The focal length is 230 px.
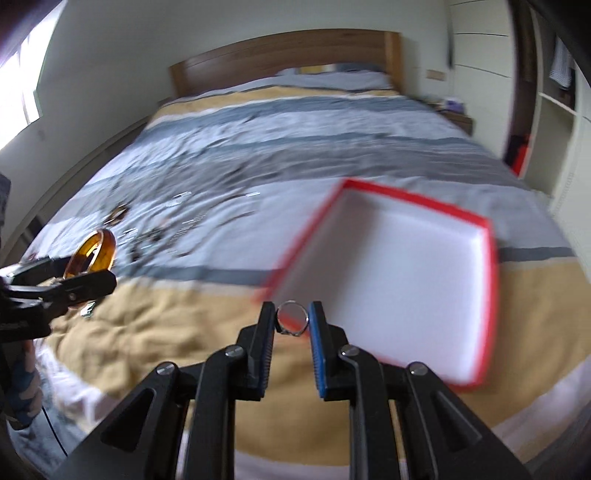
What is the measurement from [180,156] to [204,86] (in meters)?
1.38

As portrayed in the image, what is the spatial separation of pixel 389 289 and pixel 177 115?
5.045 feet

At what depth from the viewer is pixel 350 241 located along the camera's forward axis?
0.879ft

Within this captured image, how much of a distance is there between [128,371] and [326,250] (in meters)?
0.28

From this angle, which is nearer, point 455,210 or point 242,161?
point 455,210

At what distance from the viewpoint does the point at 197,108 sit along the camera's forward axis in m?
1.17

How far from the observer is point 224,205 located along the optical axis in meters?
0.36

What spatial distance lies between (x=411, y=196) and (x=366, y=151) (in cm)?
24.4

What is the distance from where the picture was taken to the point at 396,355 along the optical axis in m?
0.17

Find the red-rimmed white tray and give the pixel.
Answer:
(490, 266)

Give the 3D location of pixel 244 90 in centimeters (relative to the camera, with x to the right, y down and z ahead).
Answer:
(-30.3, -101.0, 117.0)

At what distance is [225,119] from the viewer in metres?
0.89

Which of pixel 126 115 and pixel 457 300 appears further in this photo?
pixel 126 115

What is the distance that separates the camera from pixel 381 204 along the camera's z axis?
0.27 metres

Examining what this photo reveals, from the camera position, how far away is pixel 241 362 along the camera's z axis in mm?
75

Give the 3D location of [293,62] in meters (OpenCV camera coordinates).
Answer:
(0.009, -1.373, 1.256)

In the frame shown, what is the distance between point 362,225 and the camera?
280mm

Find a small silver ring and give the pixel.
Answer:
(283, 325)

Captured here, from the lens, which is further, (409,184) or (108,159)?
(108,159)
